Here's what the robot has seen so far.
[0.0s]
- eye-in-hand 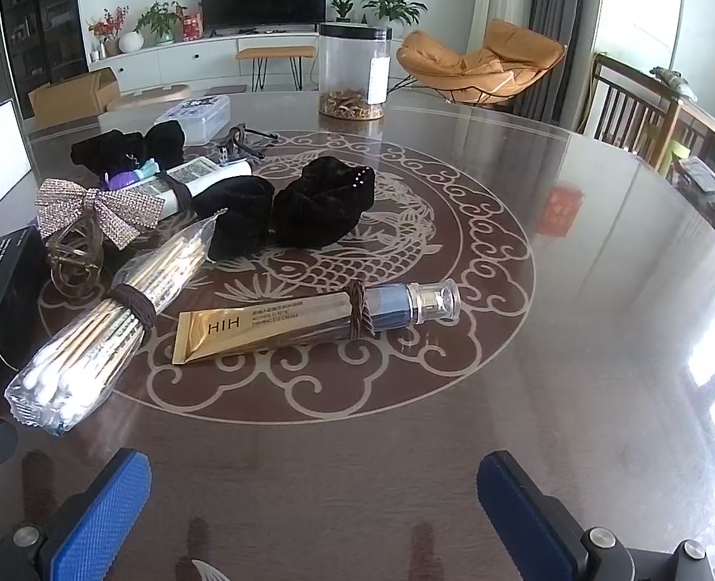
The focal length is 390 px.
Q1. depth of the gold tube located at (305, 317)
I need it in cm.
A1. 17.3 cm

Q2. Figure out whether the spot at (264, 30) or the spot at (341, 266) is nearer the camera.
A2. The spot at (341, 266)

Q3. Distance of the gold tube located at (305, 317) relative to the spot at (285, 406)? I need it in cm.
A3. 4.1 cm

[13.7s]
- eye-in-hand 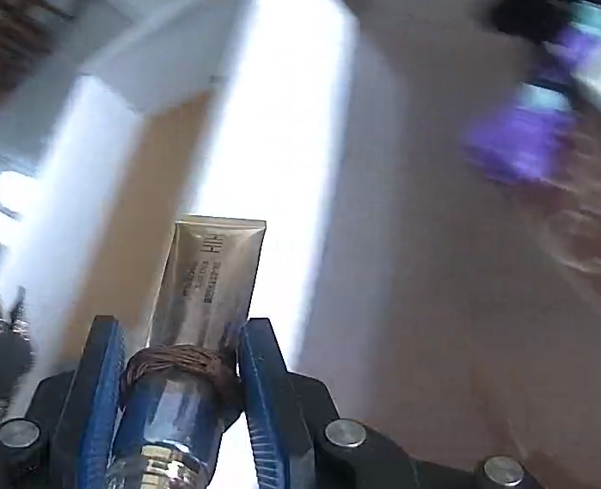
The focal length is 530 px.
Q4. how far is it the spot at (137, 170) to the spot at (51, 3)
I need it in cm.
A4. 400.8 cm

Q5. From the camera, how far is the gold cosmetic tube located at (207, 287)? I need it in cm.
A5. 12.4 cm

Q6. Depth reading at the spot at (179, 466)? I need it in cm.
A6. 8.9 cm

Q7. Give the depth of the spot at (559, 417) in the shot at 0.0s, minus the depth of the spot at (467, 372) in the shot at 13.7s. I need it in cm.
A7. -8.9 cm

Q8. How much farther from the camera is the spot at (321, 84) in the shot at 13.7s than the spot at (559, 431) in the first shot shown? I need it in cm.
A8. 22.6 cm

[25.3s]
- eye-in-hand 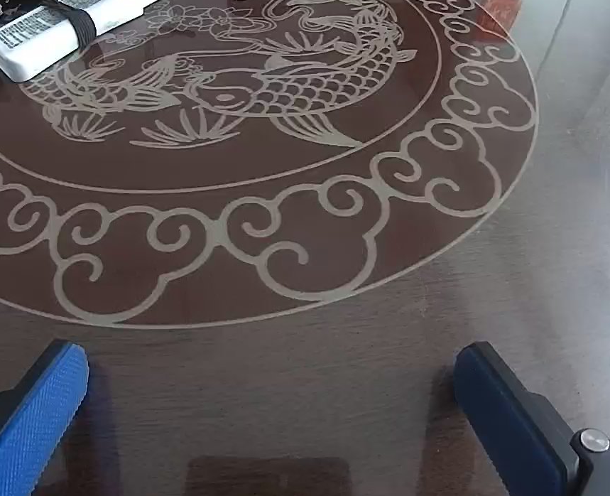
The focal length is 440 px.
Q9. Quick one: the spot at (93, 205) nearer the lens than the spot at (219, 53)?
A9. Yep

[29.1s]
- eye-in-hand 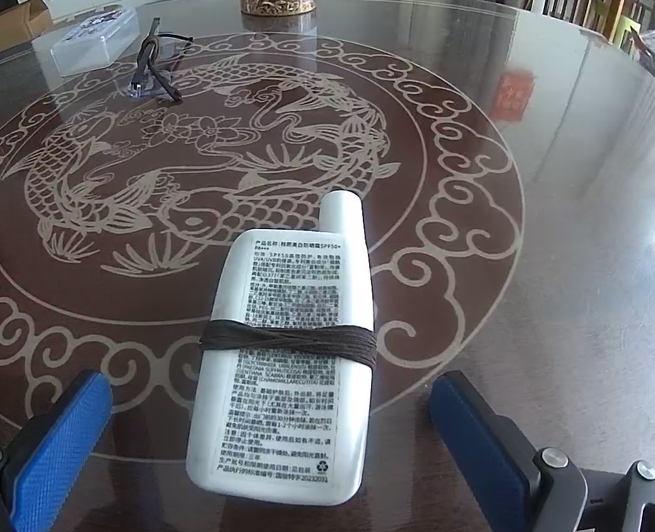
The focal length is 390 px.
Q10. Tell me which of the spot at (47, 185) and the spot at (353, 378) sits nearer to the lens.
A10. The spot at (353, 378)

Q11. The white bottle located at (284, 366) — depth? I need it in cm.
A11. 10.2 cm

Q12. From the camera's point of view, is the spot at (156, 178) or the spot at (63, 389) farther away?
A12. The spot at (156, 178)

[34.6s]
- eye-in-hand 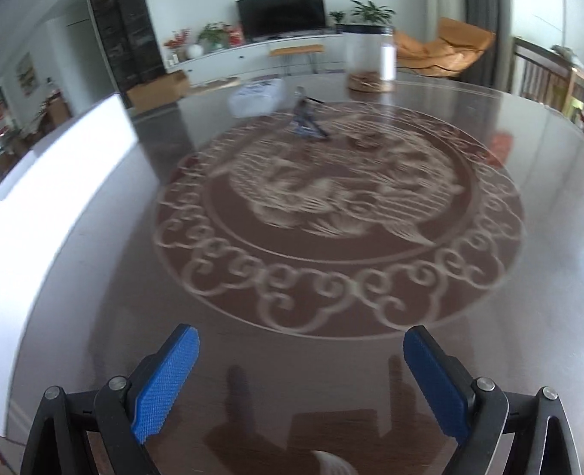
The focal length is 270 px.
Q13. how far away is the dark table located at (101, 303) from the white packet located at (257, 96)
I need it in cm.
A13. 30.4 cm

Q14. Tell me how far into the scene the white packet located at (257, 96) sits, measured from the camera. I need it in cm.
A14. 31.9 cm

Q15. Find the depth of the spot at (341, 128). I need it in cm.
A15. 28.1 cm

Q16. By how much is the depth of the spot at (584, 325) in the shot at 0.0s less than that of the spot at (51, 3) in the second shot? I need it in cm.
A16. 341.2 cm

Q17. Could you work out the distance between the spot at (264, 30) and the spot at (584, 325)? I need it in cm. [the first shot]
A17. 296.9 cm

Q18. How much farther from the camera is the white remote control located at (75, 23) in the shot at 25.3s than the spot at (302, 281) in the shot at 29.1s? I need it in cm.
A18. 6.0 cm

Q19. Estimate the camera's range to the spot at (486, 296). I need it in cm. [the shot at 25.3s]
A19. 12.9 cm

